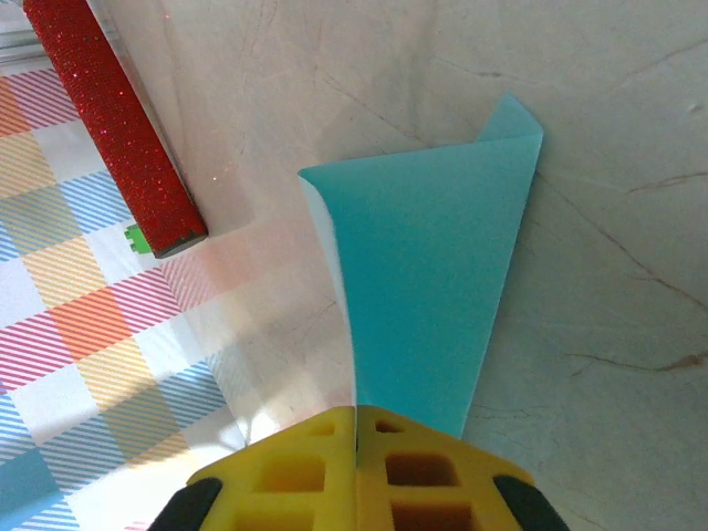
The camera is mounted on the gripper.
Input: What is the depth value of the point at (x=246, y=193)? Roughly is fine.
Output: approx. 214 mm
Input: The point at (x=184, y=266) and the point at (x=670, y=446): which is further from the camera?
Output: the point at (x=184, y=266)
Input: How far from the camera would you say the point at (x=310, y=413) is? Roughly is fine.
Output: approx. 287 mm
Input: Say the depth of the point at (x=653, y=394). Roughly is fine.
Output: approx. 81 mm
